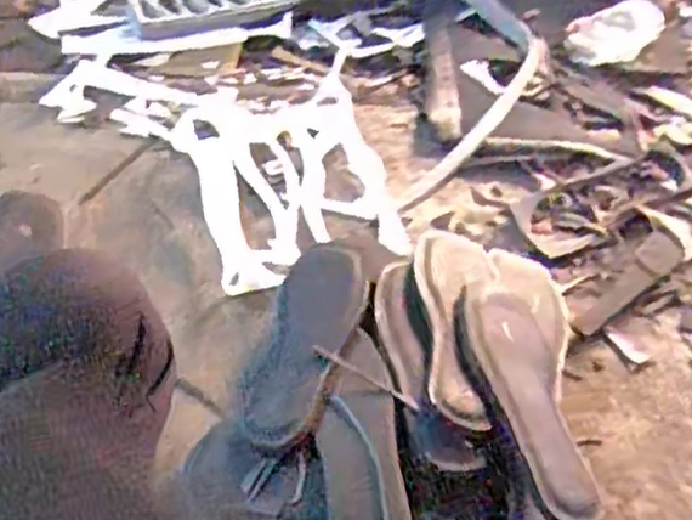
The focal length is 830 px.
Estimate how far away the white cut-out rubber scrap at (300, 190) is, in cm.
104.4
